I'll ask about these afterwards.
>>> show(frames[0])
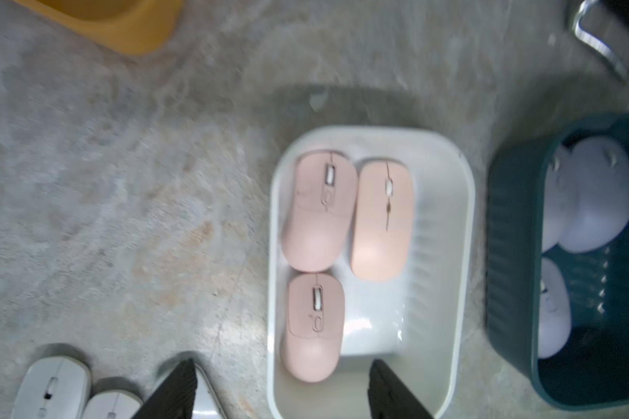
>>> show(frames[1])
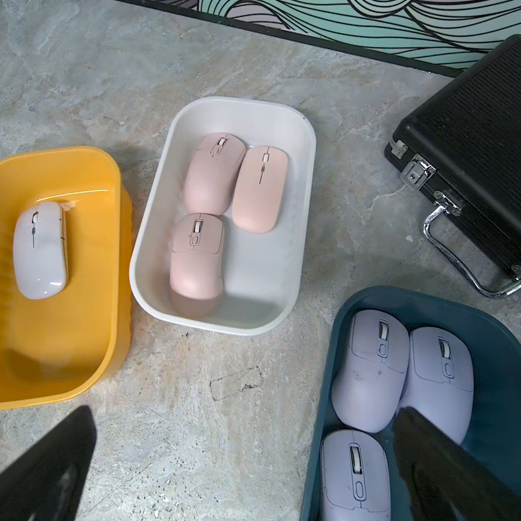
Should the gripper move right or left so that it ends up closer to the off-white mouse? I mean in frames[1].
left
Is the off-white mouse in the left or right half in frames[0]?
left
